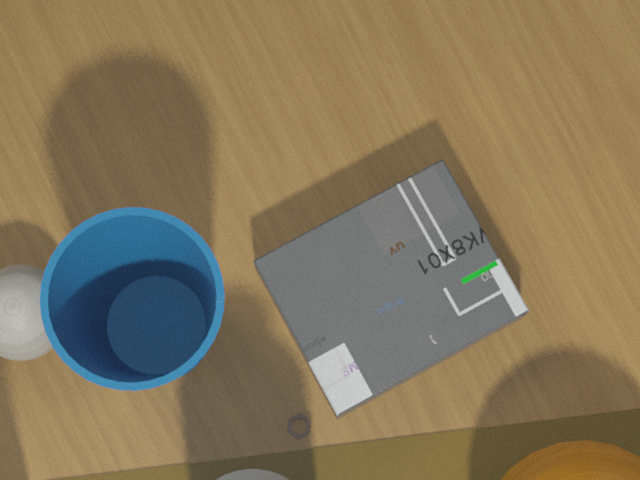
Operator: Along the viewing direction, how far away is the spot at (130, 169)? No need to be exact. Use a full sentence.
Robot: Along the camera's viewing axis, the spot at (130, 169) is 74 cm out.
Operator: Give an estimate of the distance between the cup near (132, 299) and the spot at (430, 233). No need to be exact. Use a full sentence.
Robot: A straight line from the cup near (132, 299) to the spot at (430, 233) would be 13 cm long.
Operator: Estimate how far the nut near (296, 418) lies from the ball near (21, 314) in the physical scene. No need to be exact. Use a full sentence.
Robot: A straight line from the ball near (21, 314) to the nut near (296, 418) would be 12 cm long.
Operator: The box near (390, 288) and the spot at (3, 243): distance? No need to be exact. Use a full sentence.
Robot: From the box near (390, 288) to the spot at (3, 243) it is 17 cm.
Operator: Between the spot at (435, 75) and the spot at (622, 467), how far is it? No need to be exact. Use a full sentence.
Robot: The spot at (622, 467) and the spot at (435, 75) sit about 19 cm from each other.
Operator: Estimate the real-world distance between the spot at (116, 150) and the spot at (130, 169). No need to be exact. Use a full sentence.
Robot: The distance from the spot at (116, 150) to the spot at (130, 169) is 1 cm.
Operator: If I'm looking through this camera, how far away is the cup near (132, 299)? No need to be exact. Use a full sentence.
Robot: The cup near (132, 299) has a depth from the camera of 73 cm.
